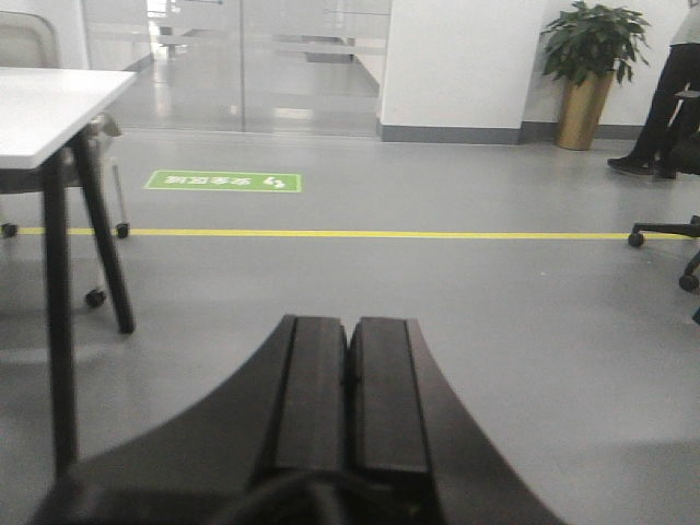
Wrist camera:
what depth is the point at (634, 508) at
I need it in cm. 113.6 cm
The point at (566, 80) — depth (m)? 3.689 m
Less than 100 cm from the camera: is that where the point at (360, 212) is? no
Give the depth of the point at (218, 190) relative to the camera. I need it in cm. 260.8 cm
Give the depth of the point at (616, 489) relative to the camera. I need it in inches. 46.4 in
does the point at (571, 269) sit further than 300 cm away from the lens no
